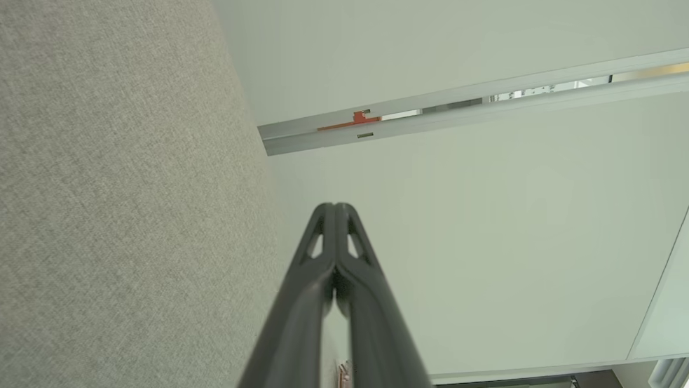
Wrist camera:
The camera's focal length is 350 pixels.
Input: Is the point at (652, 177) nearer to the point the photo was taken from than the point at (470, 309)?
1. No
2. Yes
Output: 2.
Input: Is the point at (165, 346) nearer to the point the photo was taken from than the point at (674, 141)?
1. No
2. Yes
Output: 2.
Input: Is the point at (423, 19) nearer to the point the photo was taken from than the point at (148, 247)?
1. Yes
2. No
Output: 2.
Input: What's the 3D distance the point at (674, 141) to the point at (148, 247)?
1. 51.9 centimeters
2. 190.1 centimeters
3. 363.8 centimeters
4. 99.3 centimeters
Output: 4.
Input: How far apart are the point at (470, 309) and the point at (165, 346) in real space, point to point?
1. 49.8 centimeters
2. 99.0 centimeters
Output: 2.
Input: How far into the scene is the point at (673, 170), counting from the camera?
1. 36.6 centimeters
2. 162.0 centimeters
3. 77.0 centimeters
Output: 3.
